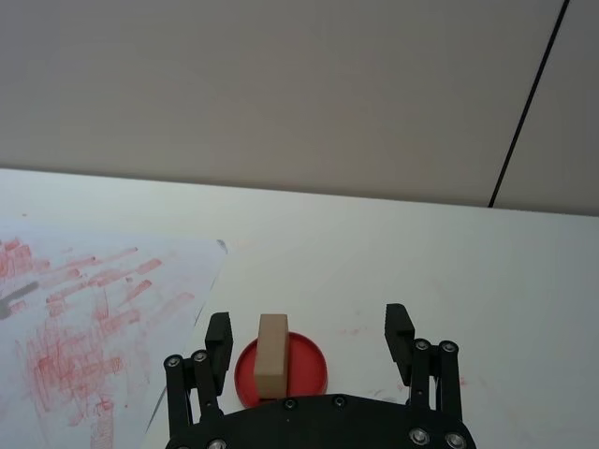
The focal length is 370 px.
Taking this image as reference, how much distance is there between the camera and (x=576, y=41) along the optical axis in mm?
308

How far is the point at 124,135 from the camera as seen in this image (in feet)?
1.34

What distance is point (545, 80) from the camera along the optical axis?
0.33 meters

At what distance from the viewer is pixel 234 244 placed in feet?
1.18

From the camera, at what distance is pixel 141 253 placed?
34.9 cm

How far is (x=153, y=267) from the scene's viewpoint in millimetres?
338

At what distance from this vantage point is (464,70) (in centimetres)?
33.0

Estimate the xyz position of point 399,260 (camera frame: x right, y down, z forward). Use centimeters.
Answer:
(9.3, 3.4, 34.9)

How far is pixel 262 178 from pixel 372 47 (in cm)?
18.9

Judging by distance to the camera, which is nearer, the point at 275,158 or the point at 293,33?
the point at 293,33

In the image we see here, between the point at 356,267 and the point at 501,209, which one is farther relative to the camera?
the point at 501,209

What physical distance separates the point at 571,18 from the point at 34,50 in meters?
0.49

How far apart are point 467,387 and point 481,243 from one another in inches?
5.85

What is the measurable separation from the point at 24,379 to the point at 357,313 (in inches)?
10.23

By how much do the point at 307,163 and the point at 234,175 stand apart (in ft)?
0.29

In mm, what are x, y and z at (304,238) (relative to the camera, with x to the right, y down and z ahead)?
(3, 15, 365)

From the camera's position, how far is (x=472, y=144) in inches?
15.09

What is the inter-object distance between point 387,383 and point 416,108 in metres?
0.26

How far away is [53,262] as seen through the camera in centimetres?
33.9

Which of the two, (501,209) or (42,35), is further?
(501,209)

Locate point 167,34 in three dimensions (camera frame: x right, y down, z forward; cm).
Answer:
(-12.1, -17.2, 32.9)
